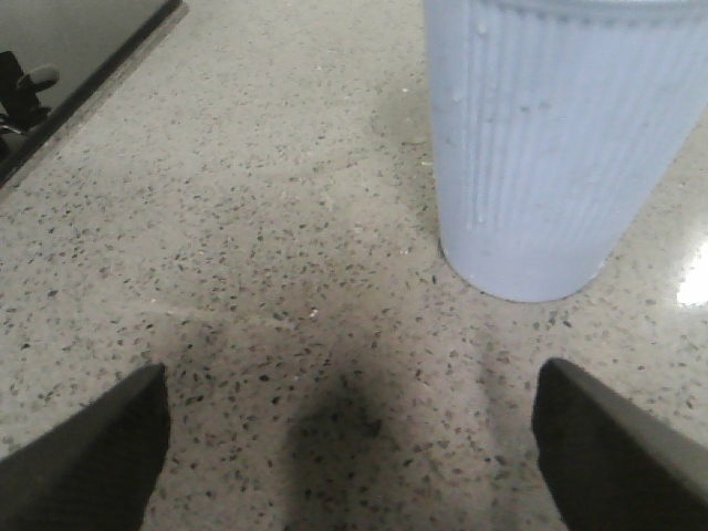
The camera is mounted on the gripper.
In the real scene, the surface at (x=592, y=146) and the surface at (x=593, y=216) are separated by 2.7 centimeters, point to point.
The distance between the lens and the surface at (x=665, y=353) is 17.1 centimeters.
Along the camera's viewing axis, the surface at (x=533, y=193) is 14.3 centimeters out.
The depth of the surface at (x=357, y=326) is 18.2 centimeters.
